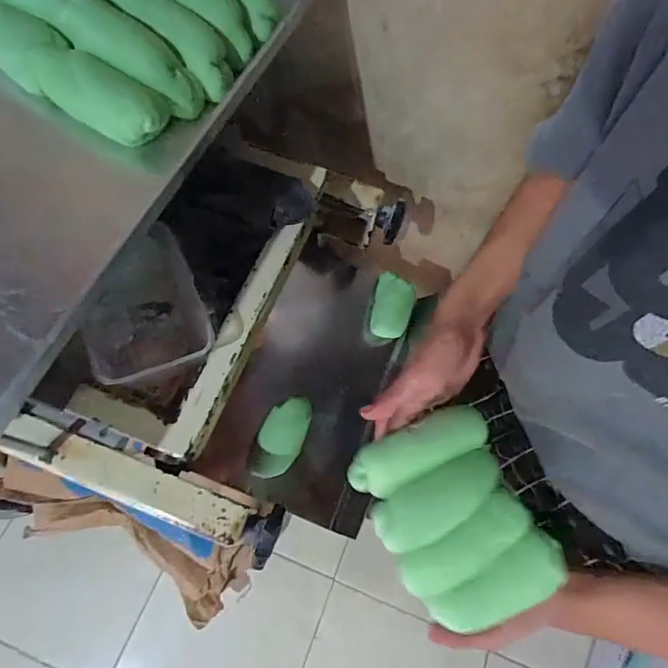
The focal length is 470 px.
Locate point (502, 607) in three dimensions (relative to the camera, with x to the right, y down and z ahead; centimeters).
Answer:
(13.4, 21.7, 37.1)

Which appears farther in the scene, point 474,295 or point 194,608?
point 194,608

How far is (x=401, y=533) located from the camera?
1.208 feet

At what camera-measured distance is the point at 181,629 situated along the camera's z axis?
1085 mm

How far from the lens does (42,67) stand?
39.3 cm

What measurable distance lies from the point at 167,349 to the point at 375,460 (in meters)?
0.287

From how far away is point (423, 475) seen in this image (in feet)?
1.261

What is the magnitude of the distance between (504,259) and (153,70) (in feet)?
1.133

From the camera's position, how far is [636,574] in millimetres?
378

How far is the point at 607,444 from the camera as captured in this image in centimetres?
36.4

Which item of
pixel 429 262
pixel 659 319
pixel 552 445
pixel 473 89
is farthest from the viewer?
pixel 429 262

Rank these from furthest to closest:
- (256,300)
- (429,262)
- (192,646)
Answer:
(192,646)
(429,262)
(256,300)

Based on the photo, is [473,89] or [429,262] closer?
[473,89]

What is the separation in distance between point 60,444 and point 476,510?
43.7cm

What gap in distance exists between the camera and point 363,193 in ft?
2.175

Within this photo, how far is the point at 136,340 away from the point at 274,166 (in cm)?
27.4

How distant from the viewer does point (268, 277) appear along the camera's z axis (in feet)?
1.770

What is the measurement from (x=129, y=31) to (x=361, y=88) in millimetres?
345

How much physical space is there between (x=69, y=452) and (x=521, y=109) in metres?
0.679

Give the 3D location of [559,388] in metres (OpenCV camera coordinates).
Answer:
(0.184, 0.044, 0.380)

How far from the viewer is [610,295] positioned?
28.8 centimetres

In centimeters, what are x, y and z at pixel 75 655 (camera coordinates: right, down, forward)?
(-60.8, 75.7, 109.6)
